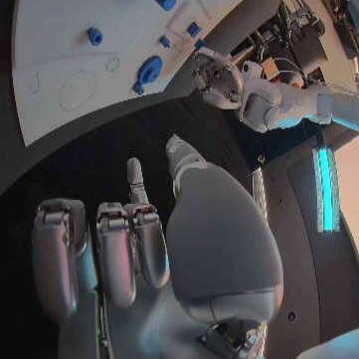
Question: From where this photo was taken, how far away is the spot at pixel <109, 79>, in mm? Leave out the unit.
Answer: 189

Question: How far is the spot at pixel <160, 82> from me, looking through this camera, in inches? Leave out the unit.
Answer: 14.0

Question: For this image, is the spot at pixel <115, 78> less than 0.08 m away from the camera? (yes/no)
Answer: no

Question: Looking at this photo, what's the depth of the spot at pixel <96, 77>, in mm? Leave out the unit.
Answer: 158

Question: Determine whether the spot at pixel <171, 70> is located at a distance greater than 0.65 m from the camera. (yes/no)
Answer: no

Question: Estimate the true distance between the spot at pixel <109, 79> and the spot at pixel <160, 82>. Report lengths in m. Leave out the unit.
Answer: 0.198

